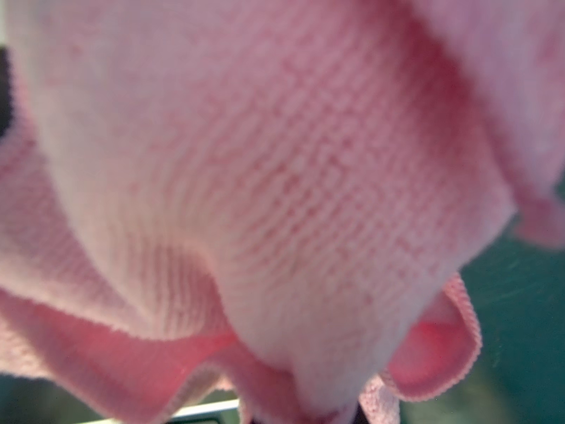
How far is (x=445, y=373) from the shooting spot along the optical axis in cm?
7.6

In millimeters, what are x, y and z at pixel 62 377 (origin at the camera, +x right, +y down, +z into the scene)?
(-56, 39, 65)

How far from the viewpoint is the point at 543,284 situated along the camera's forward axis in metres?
0.10

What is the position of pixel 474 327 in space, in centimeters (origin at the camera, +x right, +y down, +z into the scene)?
(6.5, 3.6, 7.7)

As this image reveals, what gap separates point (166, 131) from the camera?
0.06m

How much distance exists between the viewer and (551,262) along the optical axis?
89 millimetres

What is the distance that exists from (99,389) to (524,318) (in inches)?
6.74

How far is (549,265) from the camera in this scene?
0.09m

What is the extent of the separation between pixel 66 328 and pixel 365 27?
105mm

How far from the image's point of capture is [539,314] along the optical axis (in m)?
0.11

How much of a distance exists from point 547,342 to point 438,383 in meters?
0.10

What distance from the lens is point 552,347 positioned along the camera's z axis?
0.12m

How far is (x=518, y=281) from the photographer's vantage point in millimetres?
94

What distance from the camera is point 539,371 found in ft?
0.45

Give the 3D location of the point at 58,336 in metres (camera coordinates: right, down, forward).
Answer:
(-0.059, 0.031, 0.067)
